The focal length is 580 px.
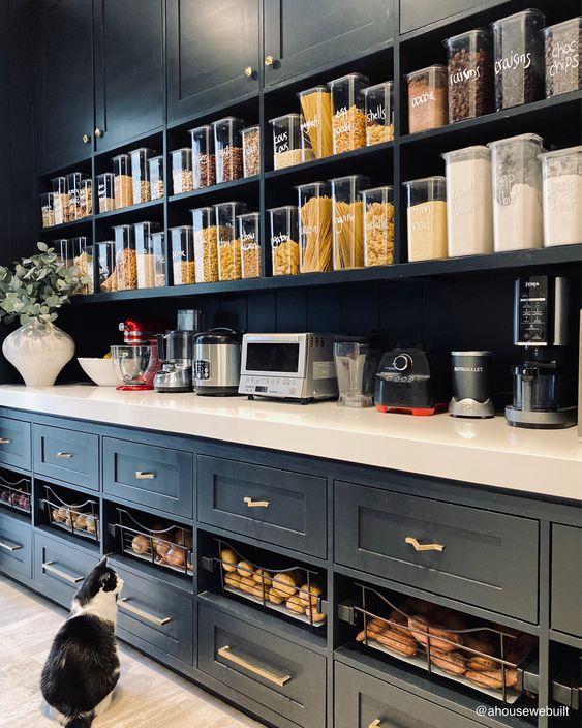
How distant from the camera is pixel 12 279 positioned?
2.58 metres

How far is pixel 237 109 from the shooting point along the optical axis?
2.06 meters

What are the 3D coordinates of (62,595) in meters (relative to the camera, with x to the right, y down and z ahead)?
(-0.88, 0.89, 2.23)

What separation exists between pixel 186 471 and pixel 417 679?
0.84 meters

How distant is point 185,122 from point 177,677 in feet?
6.36

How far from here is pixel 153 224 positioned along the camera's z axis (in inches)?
97.5

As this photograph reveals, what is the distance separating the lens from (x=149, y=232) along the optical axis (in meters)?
2.47

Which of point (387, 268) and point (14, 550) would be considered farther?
point (14, 550)

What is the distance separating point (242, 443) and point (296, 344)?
0.44 m

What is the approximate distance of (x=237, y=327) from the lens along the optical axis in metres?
2.48

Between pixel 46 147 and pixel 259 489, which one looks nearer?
pixel 259 489

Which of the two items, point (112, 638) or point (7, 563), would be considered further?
point (7, 563)

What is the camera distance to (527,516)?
109 cm

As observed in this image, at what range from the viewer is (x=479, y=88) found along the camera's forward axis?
4.92 ft

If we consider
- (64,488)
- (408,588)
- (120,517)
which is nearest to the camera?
(408,588)

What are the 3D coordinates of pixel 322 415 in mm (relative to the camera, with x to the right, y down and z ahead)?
(86, 142, 1613)

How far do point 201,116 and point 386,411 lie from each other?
50.3 inches

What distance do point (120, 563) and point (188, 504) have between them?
452mm

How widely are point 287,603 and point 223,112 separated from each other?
1655 millimetres

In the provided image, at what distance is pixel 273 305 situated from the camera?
2.35 m

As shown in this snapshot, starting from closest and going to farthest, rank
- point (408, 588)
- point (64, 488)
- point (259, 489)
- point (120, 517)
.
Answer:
point (408, 588)
point (259, 489)
point (120, 517)
point (64, 488)

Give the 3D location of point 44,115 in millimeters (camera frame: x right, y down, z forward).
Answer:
(-1224, -1236, 2891)

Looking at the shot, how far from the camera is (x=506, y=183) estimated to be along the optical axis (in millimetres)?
1433
